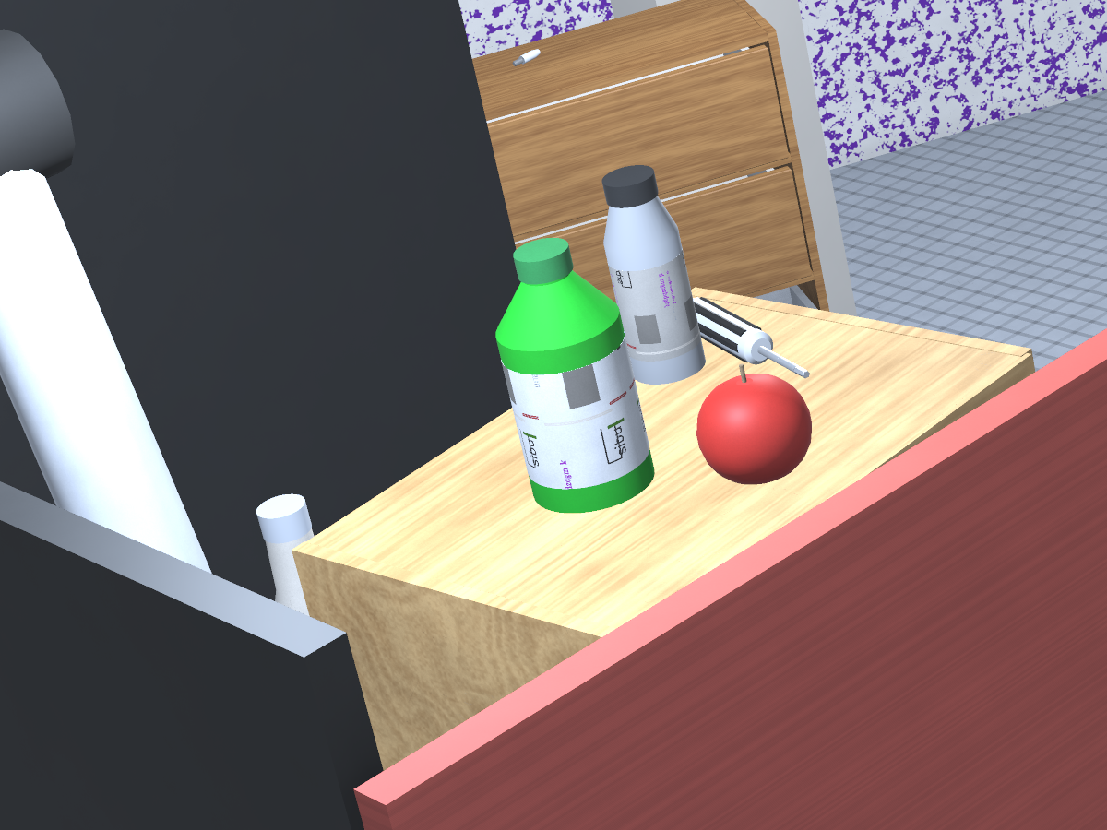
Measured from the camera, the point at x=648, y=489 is 1.9 m away.
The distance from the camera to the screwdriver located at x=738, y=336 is 2.0 m.
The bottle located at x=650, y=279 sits 2.0 m from the camera.
